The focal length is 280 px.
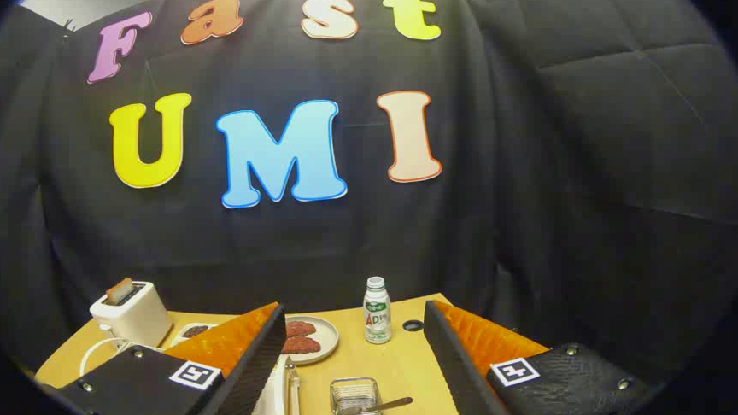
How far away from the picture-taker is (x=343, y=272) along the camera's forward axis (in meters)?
0.744

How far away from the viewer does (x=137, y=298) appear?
1.442ft

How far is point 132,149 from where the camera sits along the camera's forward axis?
1.870 feet

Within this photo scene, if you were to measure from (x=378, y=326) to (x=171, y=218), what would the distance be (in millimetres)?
617

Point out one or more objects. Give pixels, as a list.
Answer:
- white plate (263, 411)

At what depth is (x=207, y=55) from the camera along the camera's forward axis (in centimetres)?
59.2

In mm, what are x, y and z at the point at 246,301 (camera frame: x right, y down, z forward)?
(-341, 310, 695)

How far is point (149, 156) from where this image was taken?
58.9cm

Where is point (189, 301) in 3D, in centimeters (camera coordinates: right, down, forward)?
(-52.3, 32.4, 65.7)

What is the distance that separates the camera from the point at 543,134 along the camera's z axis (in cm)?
65.0

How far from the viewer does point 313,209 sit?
0.708 metres

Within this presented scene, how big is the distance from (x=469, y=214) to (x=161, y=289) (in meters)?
0.978

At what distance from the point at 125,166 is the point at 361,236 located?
0.732 metres

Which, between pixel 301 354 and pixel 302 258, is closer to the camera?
pixel 301 354

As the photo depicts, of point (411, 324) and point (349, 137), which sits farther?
point (349, 137)

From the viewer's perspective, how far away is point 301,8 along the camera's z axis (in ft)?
2.087

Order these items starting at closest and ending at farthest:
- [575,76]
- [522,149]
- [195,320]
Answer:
1. [575,76]
2. [195,320]
3. [522,149]

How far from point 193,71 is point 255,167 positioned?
15.59 inches
